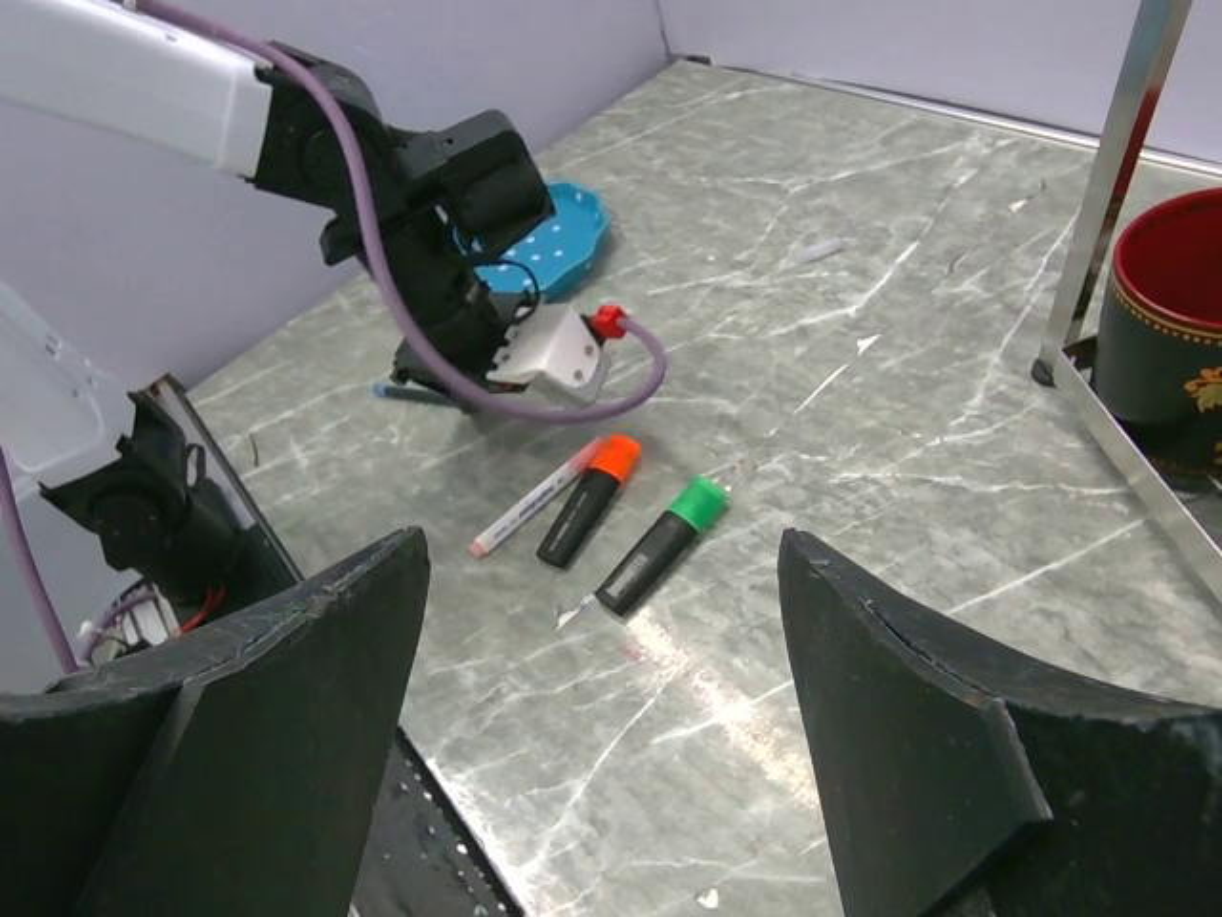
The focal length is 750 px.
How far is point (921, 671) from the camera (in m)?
0.078
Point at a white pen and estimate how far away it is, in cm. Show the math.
Pixel: (489, 539)
Opposite edges: (473, 553), (600, 444)
Span in pixels = √((600 - 473)² + (553 - 444)²) = 167 px
Actual span ≈ 12.0 cm
Distance from the camera = focal length × actual span / span in pixels = 750 × 12.0 / 167 = 53.9 cm
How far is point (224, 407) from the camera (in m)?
0.715
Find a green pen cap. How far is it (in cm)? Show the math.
Pixel: (701, 501)
Opposite edges: (686, 520), (716, 485)
Span in pixels = √((716 - 686)² + (520 - 485)²) = 46 px
Actual span ≈ 3.1 cm
Distance from the camera = focal length × actual span / span in pixels = 750 × 3.1 / 46 = 50.5 cm
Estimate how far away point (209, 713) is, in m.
0.074
